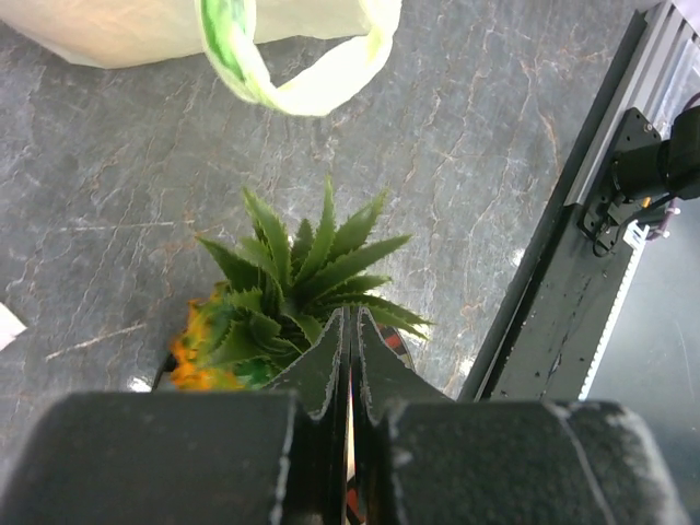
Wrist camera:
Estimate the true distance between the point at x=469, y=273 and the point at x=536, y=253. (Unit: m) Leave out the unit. 0.104
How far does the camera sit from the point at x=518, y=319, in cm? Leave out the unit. 48.2
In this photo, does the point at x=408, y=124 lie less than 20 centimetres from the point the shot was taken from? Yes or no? no
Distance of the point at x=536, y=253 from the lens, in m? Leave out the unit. 0.501
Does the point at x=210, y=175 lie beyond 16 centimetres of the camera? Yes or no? yes
